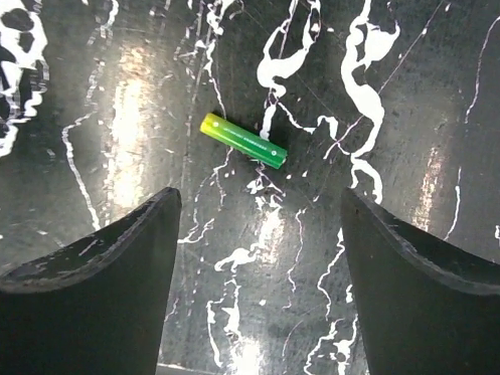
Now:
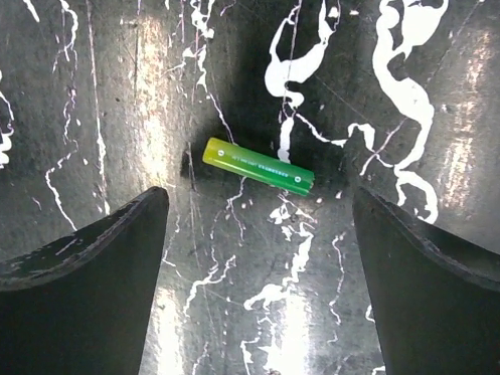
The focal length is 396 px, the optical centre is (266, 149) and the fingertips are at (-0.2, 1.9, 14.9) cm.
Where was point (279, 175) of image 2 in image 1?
[259, 149]
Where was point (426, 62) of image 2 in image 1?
[380, 74]
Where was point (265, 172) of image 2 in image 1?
[249, 145]
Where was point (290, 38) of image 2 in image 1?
[280, 43]
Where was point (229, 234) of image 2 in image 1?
[211, 199]
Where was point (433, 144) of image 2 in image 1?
[382, 139]
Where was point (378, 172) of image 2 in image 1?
[338, 158]
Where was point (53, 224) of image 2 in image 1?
[61, 175]
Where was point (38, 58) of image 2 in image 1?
[78, 33]
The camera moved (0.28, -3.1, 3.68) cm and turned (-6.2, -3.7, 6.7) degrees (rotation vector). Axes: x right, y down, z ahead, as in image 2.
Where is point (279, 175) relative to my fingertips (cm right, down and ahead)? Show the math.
In image 1: (259, 149)
Lens distortion: small
Without the rotation = (259, 149) rotated by (6.2, 3.7, -6.7) degrees = (282, 105)
Parallax in y = 105 - 175 = -70 px
Pixels from centre = 105 - 149 = -44 px
Depth = (focal length · move down - pixels from centre · move ahead) / parallax = (396 · (-3.1) - (-44) · 3.68) / (-70) = (-1227.6 - (-161.92)) / (-70) = -1065.68 / (-70) = 15.2 cm
Right of the camera = (x - centre x) · depth / focal length = (279 - 266) · 15.2 / 396 = 0.5 cm
Down from the camera = (y - centre y) · depth / focal length = (175 - 149) · 15.2 / 396 = 1.0 cm
Offset = (right, down, depth) - fingertips = (0.5, 1.0, 15.2) - (-0.2, 1.9, 14.9) = (0.7, -0.9, 0.3) cm
Would closing now pinch that exact spot? maybe
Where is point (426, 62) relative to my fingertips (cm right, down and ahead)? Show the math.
In image 1: (380, 74)
Lens distortion: small
Without the rotation = (380, 74) rotated by (6.2, 3.7, -6.7) degrees = (399, 11)
Parallax in y = 11 - 62 = -51 px
Pixels from centre = 11 - 149 = -138 px
Depth = (focal length · move down - pixels from centre · move ahead) / parallax = (396 · (-3.1) - (-138) · 3.68) / (-51) = (-1227.6 - (-507.84)) / (-51) = -719.76 / (-51) = 14.1 cm
Right of the camera = (x - centre x) · depth / focal length = (426 - 266) · 14.1 / 396 = 5.7 cm
Down from the camera = (y - centre y) · depth / focal length = (62 - 149) · 14.1 / 396 = -3.1 cm
Offset = (right, down, depth) - fingertips = (5.7, -3.1, 14.1) - (-0.2, 1.9, 14.9) = (5.9, -5.0, -0.8) cm
Would closing now pinch that exact spot? no
